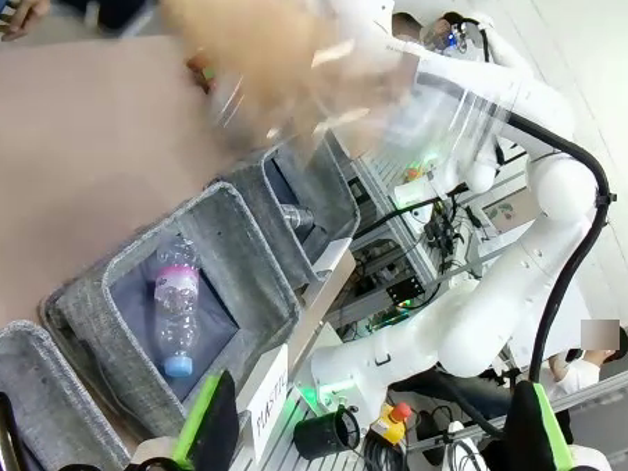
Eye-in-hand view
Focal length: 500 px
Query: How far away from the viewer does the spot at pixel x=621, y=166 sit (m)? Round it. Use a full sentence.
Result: Relative to the camera, the spot at pixel x=621, y=166 sits at a depth of 2.93 metres.
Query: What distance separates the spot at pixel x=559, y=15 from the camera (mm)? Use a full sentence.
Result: In camera coordinates, the spot at pixel x=559, y=15 has a depth of 2736 millimetres.
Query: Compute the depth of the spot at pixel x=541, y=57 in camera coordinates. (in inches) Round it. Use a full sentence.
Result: Looking through the camera, the spot at pixel x=541, y=57 is about 113 inches away.
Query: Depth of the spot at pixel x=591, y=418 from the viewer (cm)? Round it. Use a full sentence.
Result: The spot at pixel x=591, y=418 lies at roughly 285 centimetres from the camera.
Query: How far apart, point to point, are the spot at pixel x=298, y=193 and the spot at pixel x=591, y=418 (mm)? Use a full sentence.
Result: The distance from the spot at pixel x=298, y=193 to the spot at pixel x=591, y=418 is 2931 millimetres.
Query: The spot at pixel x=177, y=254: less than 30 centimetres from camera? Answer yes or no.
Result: no
